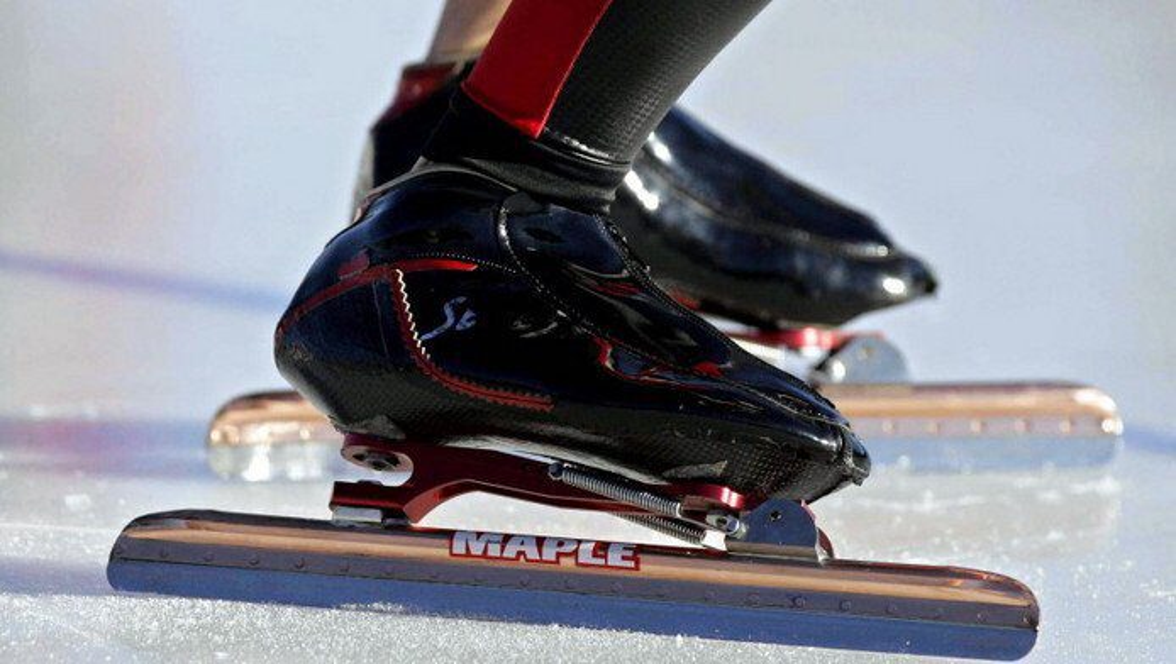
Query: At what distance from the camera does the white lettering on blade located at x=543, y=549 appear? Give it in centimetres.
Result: Looks like 121.8cm.
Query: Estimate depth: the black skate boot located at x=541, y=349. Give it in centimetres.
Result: The depth is 121.1cm.
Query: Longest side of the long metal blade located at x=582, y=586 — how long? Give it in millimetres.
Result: Roughly 408mm.
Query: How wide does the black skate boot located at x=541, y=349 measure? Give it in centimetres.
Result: Approximately 10.8cm.
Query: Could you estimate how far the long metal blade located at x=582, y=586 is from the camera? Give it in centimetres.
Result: The depth is 120.5cm.
